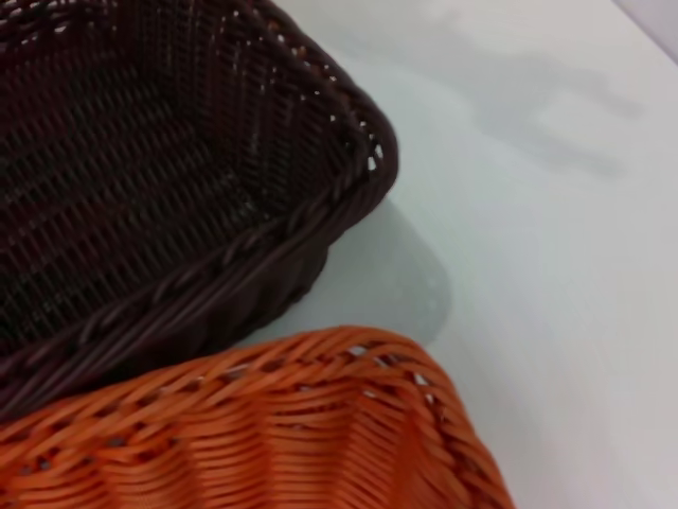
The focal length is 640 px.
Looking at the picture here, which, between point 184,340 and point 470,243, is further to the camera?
point 470,243

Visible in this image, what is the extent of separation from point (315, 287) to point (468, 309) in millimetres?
76

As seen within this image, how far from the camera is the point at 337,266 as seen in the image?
32.3 centimetres

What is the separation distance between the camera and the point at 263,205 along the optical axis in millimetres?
335

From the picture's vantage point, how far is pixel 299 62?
0.272 m

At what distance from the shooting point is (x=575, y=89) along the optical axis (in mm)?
418

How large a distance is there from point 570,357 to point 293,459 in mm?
152

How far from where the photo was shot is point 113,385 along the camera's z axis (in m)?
0.191

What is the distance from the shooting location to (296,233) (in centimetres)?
21.4

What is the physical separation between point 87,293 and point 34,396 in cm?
12.8

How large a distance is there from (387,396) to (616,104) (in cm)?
29.4

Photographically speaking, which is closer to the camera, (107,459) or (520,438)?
(107,459)

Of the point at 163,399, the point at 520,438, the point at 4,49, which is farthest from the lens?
the point at 4,49

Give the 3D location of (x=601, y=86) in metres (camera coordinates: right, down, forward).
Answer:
(0.166, -0.110, 0.421)

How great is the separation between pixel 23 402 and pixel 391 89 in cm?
29.2

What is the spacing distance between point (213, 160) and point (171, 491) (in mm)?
194

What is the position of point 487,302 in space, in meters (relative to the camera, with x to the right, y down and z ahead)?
(0.070, 0.023, 0.317)

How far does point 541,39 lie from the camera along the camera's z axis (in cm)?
44.5

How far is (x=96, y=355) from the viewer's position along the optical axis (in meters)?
0.185

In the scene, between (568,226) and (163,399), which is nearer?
(163,399)

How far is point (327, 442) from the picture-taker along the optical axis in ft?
0.718

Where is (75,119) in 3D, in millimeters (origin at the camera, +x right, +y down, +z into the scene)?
(-151, -77, 363)

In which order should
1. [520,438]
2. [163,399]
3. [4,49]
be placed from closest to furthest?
[163,399], [520,438], [4,49]
